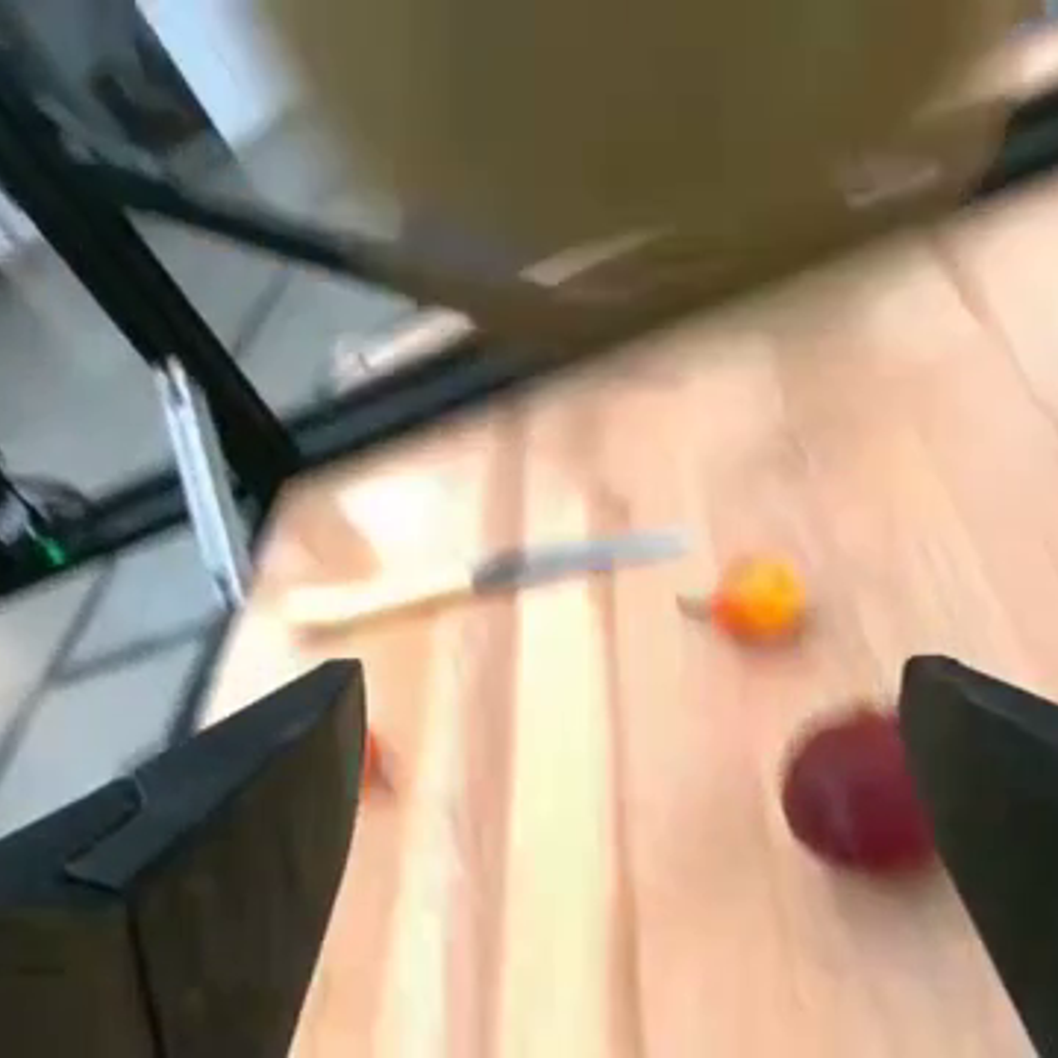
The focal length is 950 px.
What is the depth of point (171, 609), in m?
2.357
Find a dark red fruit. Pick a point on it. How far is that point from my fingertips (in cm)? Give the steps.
Where the fingertips would meet: at (630, 696), depth ≈ 10.9 cm
Dark red fruit: at (850, 803), depth ≈ 25.3 cm
Ahead = object depth - fingertip depth = 25.3 - 10.9 = 14.4 cm
Right of the fingertips ≈ 7.3 cm
Down from the fingertips ≈ 5.4 cm
Distance = sqrt(ahead^2 + right^2 + down^2) = sqrt(14.4^2 + 7.3^2 + 5.4^2) = 17.0 cm
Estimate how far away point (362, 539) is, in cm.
54.3
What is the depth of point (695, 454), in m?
0.461
